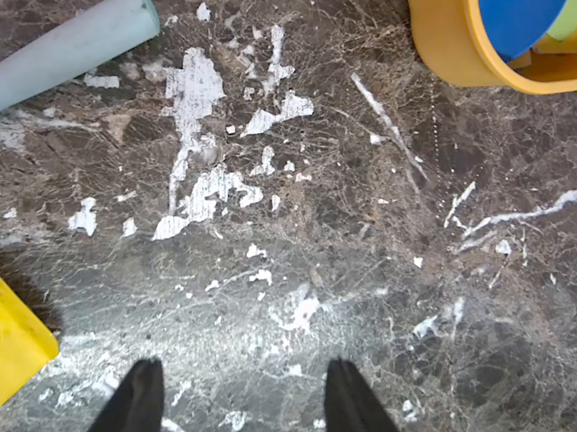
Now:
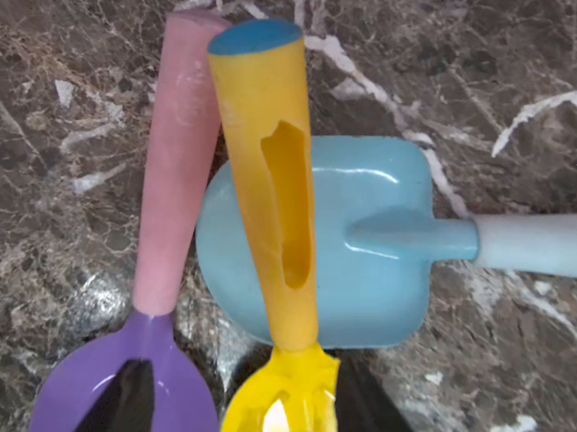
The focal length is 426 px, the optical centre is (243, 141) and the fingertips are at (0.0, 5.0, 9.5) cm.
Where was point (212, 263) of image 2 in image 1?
out of view
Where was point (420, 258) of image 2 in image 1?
out of view
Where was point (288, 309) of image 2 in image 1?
out of view
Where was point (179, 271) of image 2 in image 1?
out of view
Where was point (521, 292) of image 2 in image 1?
[37, 123]
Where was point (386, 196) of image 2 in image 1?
out of view
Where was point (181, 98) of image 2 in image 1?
out of view
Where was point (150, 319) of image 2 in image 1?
out of view
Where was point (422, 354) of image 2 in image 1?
out of view
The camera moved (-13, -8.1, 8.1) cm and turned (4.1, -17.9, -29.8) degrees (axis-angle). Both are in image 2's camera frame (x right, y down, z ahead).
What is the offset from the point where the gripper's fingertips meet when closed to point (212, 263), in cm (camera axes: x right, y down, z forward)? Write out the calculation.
Same point in image 1: out of view, so can't triangulate
Depth ≈ 15.9 cm
Right of the camera ≈ -1.1 cm
Down from the camera ≈ 4.2 cm
Offset = (right, down, depth) − fingertips = (-1.1, 4.2, 15.9) − (0.0, 5.0, 9.5) = (-1.1, -0.8, 6.4) cm
Is that point where the fingertips would close? no
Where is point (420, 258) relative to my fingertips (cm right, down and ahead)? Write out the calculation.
Same point in image 1: out of view, so can't triangulate
Depth ≈ 15.7 cm
Right of the camera ≈ 6.5 cm
Down from the camera ≈ 4.0 cm
Offset = (right, down, depth) − fingertips = (6.5, 4.0, 15.7) − (0.0, 5.0, 9.5) = (6.5, -1.0, 6.2) cm
Is that point where the fingertips would close? no
